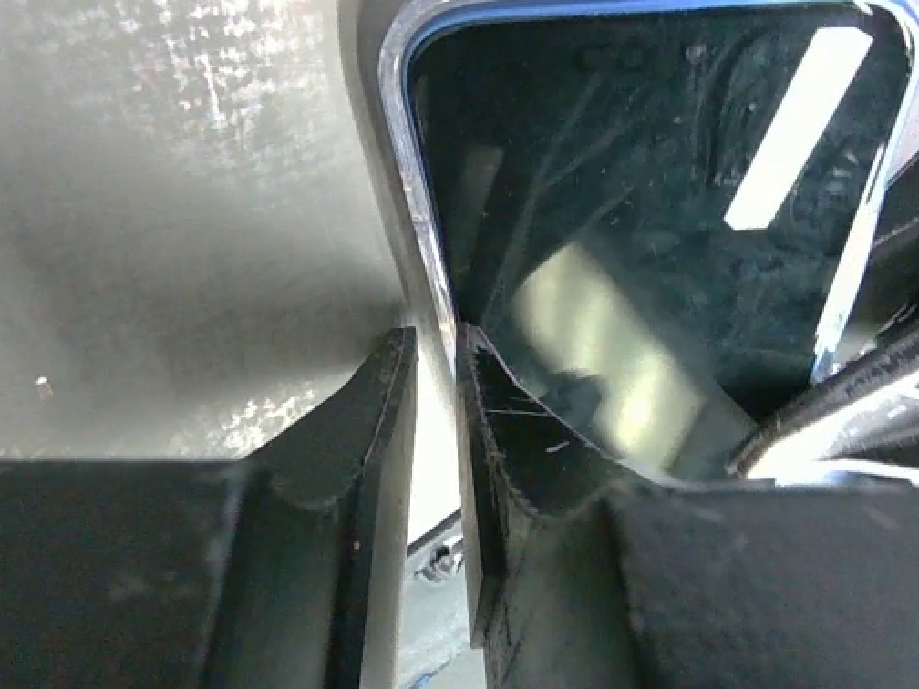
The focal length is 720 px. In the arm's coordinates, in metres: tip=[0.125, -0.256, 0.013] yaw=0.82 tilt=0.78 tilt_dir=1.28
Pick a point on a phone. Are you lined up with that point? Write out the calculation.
Phone: at (646, 137)
Spot straight below the gripper: (416, 333)
Gap right in the picture ≈ 0.019 m
Gap up in the picture ≈ 0.050 m
Picture right, in the arm's axes = (cos(yaw), sin(yaw)) = (cos(0.82), sin(0.82)) = (0.682, 0.731)
Picture up, in the arm's axes = (-sin(yaw), cos(yaw)) = (-0.731, 0.682)
Move = gap right · picture right + gap up · picture up = 0.019 · (0.682, 0.731) + 0.050 · (-0.731, 0.682) = (-0.024, 0.048) m
New position = tip + move = (0.125, -0.256) + (-0.024, 0.048) = (0.101, -0.208) m
Length of the move = √((-0.024)² + 0.048²) = 0.054 m
Lined up (within 0.02 m)? 0.054 ≥ 0.02, so no
